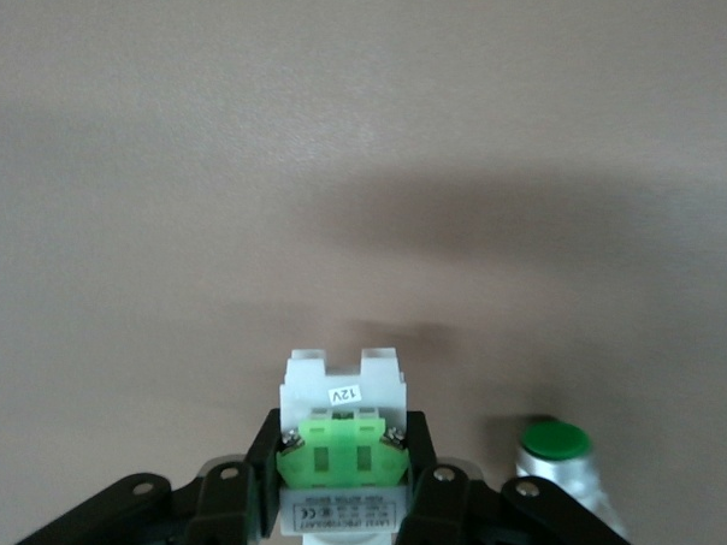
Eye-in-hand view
Of the spot at pixel x=259, y=237 and the green-blocked red button at x=344, y=445, the lower depth value goes to the green-blocked red button at x=344, y=445.
The depth of the spot at pixel x=689, y=379 is 7.0 inches.
The straight-line distance between the spot at pixel x=392, y=444 and the green-blocked red button at x=344, y=445 is 0.5 inches.
The spot at pixel x=318, y=24 lies at roughly 6.7 inches from the camera.
